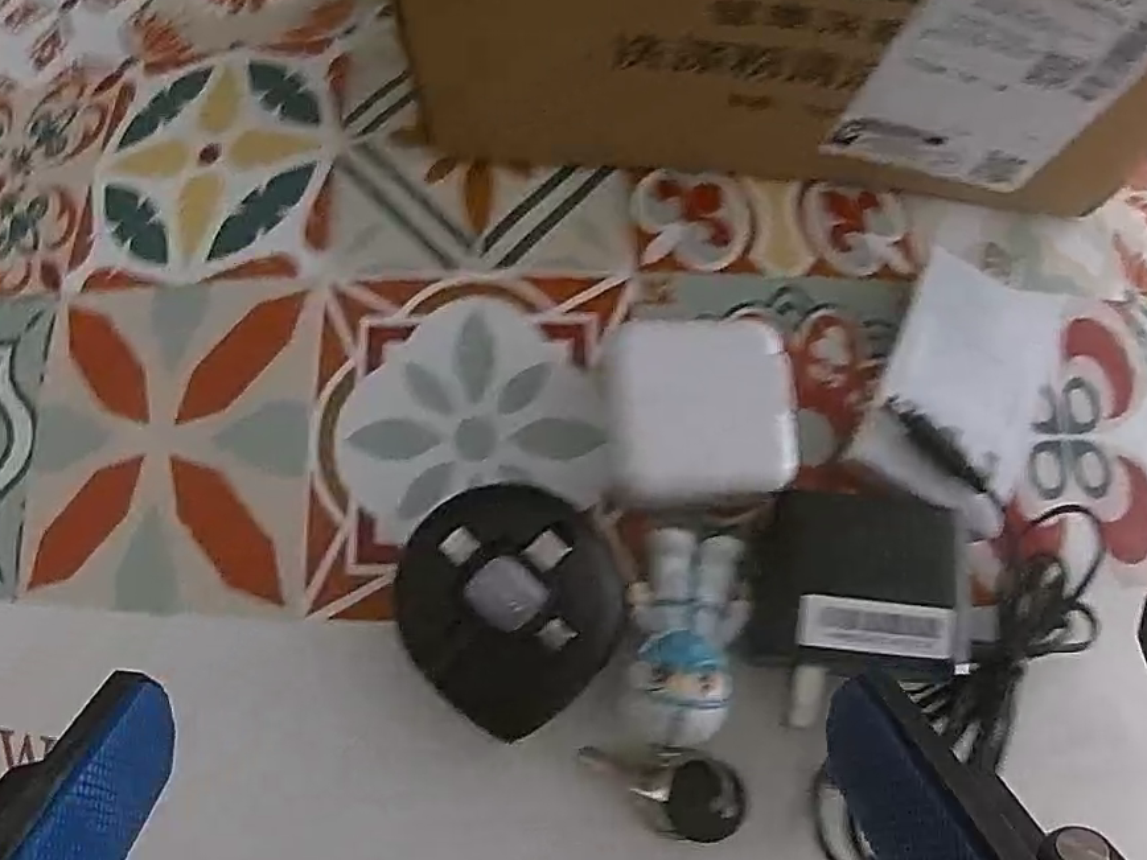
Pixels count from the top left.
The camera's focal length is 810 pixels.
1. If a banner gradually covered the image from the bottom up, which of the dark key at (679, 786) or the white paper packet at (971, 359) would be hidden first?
The dark key.
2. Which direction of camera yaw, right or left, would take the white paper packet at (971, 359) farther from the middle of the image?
Left.
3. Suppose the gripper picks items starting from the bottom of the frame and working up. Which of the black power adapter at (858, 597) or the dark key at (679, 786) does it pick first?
The dark key.
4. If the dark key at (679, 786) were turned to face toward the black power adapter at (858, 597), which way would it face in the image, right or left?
Right.
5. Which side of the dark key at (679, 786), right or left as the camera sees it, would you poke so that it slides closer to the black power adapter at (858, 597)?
Left.
